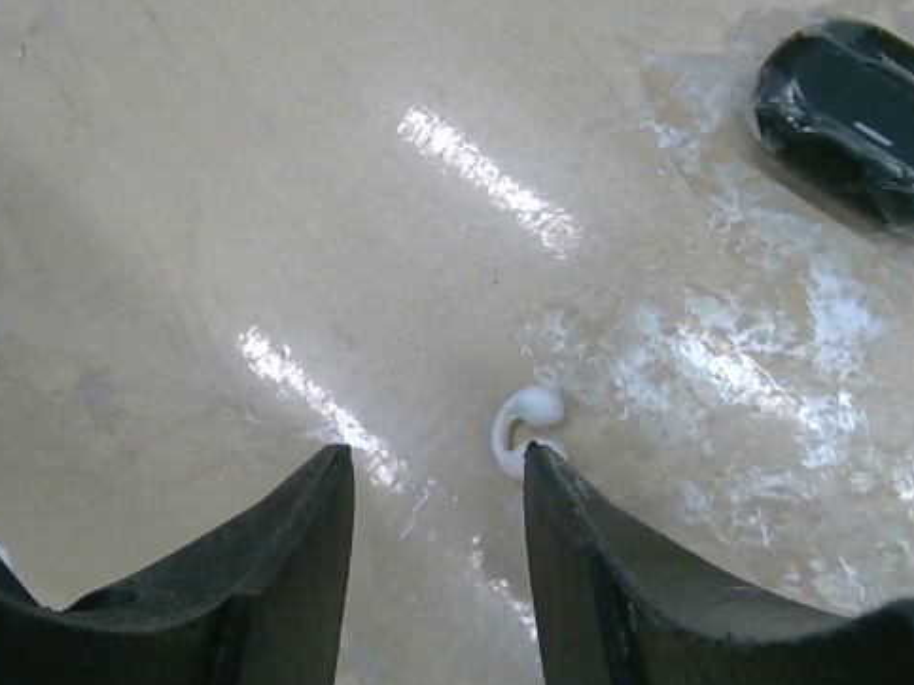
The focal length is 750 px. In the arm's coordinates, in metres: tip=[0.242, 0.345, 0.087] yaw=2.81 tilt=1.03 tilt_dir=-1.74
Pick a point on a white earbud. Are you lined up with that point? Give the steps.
White earbud: pixel (538, 407)
Spot straight below the gripper: (504, 463)
Gap right in the picture ≈ 0.010 m
Gap up in the picture ≈ 0.016 m
Picture right, in the arm's axes = (cos(yaw), sin(yaw)) = (cos(2.81), sin(2.81)) = (-0.946, 0.326)
Picture up, in the arm's axes = (-sin(yaw), cos(yaw)) = (-0.326, -0.946)
Move = gap right * picture right + gap up * picture up = 0.010 * (-0.946, 0.326) + 0.016 * (-0.326, -0.946) = (-0.015, -0.012) m
New position = tip + move = (0.242, 0.345) + (-0.015, -0.012) = (0.227, 0.333) m
Distance to move = sqrt((-0.015)^2 + (-0.012)^2) = 0.019 m
Lined up (within 0.02 m)? 0.019 < 0.02, so yes
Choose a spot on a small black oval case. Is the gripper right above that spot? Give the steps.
Small black oval case: pixel (896, 133)
Spot straight below the gripper: (504, 463)
Gap right in the picture ≈ 0.102 m
Gap up in the picture ≈ 0.078 m
Picture right, in the arm's axes = (cos(yaw), sin(yaw)) = (cos(2.81), sin(2.81)) = (-0.946, 0.326)
Picture up, in the arm's axes = (-sin(yaw), cos(yaw)) = (-0.326, -0.946)
Move = gap right * picture right + gap up * picture up = 0.102 * (-0.946, 0.326) + 0.078 * (-0.326, -0.946) = (-0.122, -0.041) m
New position = tip + move = (0.242, 0.345) + (-0.122, -0.041) = (0.120, 0.304) m
Distance to move = sqrt((-0.122)^2 + (-0.041)^2) = 0.129 m
Lined up (within 0.02 m)? 0.129 >= 0.02, so no
